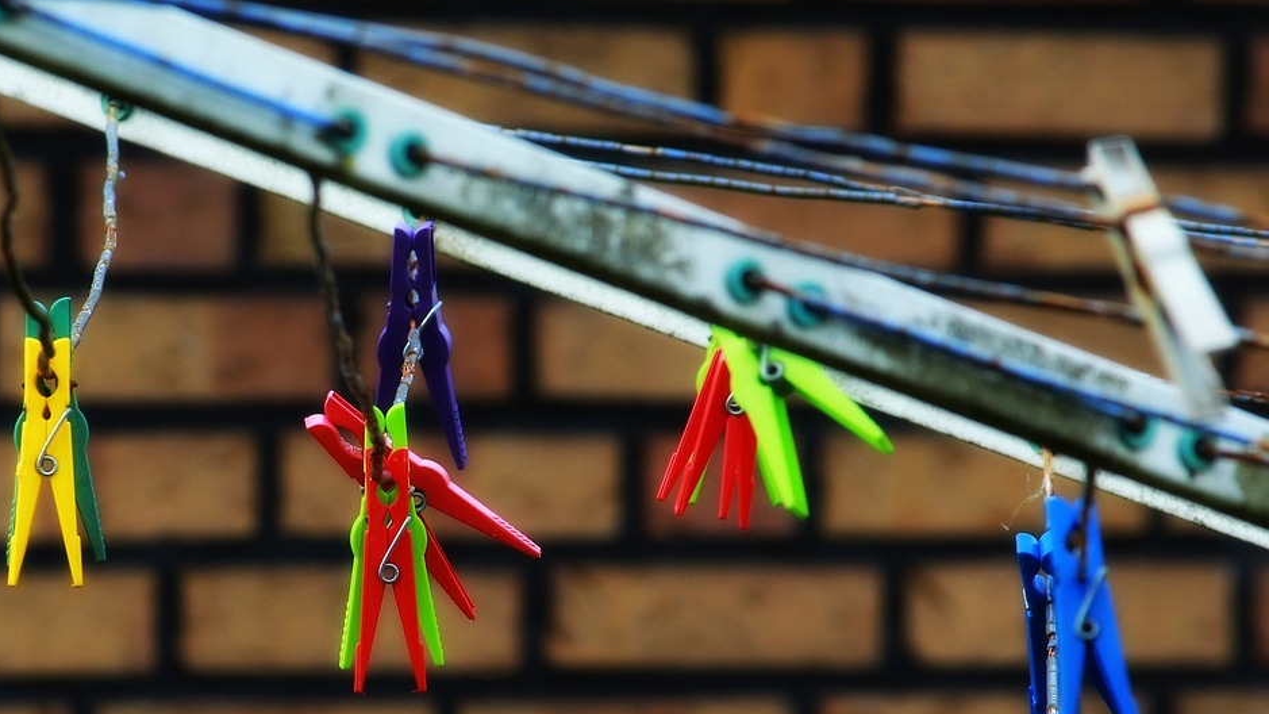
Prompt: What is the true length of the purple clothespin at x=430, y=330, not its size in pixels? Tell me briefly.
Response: Probably 84 millimetres.

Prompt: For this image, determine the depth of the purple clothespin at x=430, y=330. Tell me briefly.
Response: About 875 millimetres from the camera.

